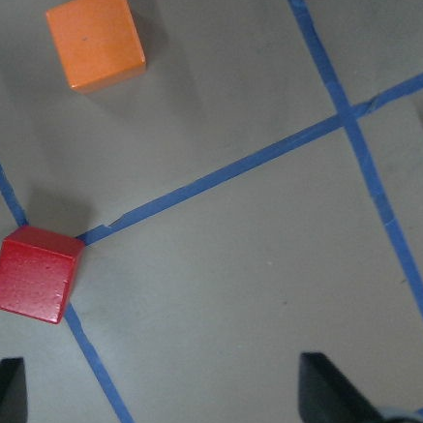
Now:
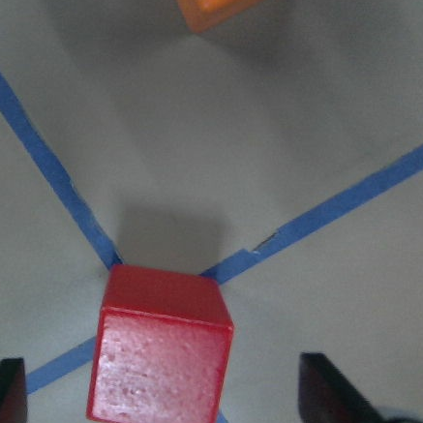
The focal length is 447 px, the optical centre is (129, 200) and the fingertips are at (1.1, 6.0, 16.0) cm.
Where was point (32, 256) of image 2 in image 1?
out of view
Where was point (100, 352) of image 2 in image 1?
out of view
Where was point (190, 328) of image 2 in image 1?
[51, 256]
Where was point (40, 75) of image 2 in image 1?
out of view
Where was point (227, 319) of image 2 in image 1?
[74, 255]
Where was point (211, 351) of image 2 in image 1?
[62, 271]
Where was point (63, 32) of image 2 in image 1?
[7, 82]
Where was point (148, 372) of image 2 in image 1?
[26, 280]
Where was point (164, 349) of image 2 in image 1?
[36, 267]
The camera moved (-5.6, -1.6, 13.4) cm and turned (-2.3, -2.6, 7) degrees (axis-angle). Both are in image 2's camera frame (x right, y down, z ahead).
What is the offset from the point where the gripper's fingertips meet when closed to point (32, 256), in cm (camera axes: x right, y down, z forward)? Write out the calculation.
In image 1: out of view, so can't triangulate
Depth by eye ≈ 21.2 cm
Right of the camera = (x − centre x) × depth / focal length = (32 − 129) × 21.2 / 447 = -4.6 cm
Down from the camera = (y − centre y) × depth / focal length = (256 − 200) × 21.2 / 447 = 2.7 cm
From the fingertips = (right, down, depth) − fingertips = (-4.6, 2.7, 21.2) − (1.1, 6.0, 16.0) = (-5.7, -3.3, 5.2) cm
Would the fingertips close on that exact spot? no
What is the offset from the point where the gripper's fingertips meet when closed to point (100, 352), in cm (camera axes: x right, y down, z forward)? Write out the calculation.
In image 1: out of view, so can't triangulate
Depth by eye ≈ 16.8 cm
Right of the camera = (x − centre x) × depth / focal length = (100 − 129) × 16.8 / 447 = -1.1 cm
Down from the camera = (y − centre y) × depth / focal length = (352 − 200) × 16.8 / 447 = 5.7 cm
From the fingertips = (right, down, depth) − fingertips = (-1.1, 5.7, 16.8) − (1.1, 6.0, 16.0) = (-2.2, -0.3, 0.8) cm
Would the fingertips close on that exact spot? maybe
